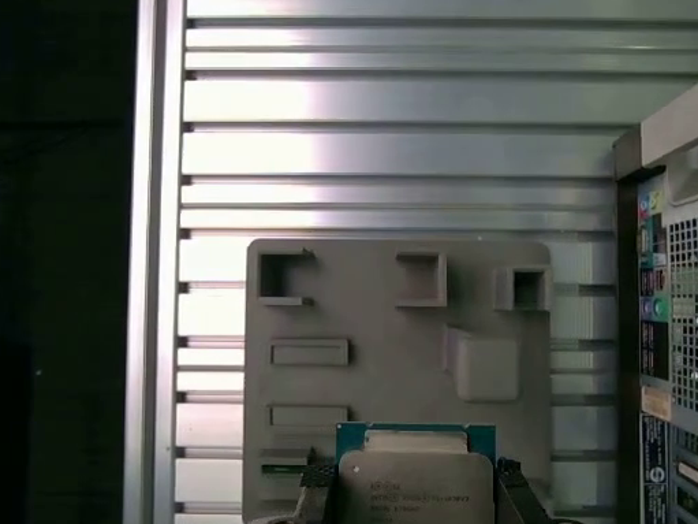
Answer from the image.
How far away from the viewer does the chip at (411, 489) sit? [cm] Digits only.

14.6

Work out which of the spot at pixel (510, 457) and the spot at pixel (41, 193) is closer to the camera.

spot at pixel (510, 457)

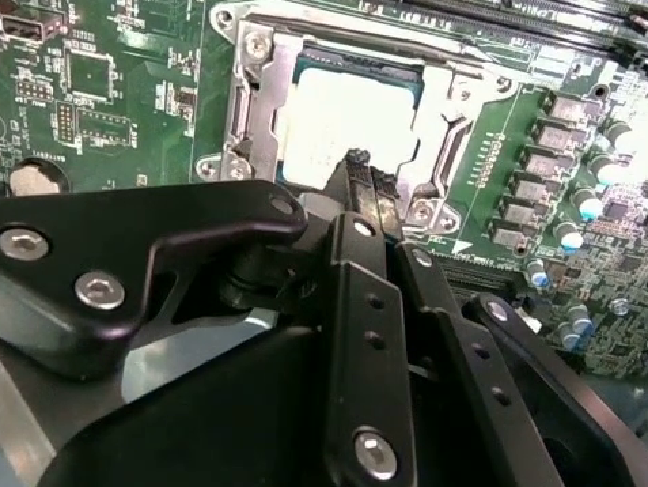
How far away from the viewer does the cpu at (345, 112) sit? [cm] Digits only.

17.9

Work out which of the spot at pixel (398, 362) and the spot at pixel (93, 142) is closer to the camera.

spot at pixel (398, 362)

